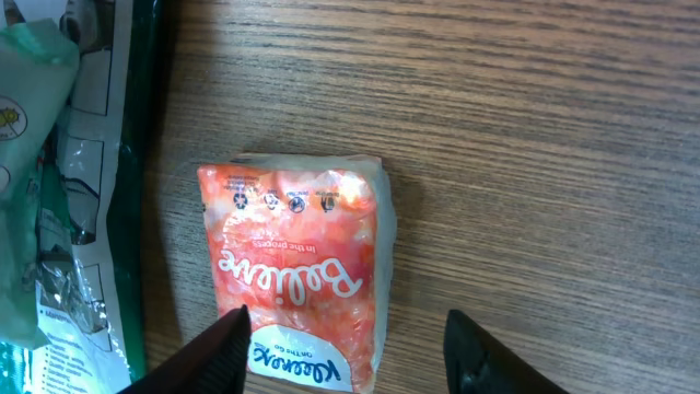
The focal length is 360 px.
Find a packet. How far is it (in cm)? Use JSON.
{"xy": [300, 218], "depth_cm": 9.6}
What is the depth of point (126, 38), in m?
0.11
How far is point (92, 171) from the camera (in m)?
0.12
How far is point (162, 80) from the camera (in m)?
0.13
